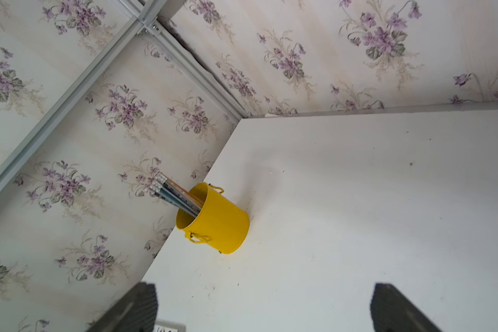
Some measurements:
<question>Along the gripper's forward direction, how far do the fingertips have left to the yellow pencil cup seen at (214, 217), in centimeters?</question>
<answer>31.2 centimeters</answer>
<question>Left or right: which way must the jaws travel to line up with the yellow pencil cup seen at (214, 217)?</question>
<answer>Left</answer>
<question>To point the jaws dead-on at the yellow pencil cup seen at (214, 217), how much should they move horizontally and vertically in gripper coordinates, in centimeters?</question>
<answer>8.4 centimeters left and 23.0 centimeters down</answer>
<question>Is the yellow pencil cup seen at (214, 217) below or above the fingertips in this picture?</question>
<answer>Above</answer>
